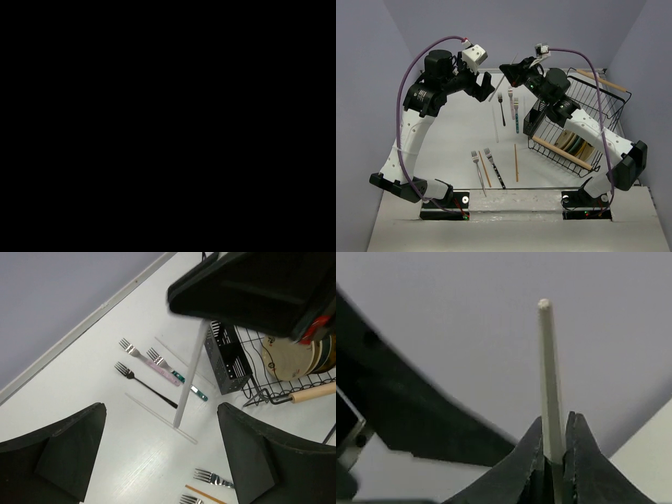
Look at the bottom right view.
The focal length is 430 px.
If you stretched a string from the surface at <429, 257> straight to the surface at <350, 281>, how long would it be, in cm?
10.5 cm.

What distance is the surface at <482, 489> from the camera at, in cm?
8.7 cm.

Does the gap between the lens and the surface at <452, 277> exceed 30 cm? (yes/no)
Yes.

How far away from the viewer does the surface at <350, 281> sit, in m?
0.594 m.

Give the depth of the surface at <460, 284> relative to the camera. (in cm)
63.5 cm.

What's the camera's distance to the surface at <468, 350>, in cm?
66.4 cm.

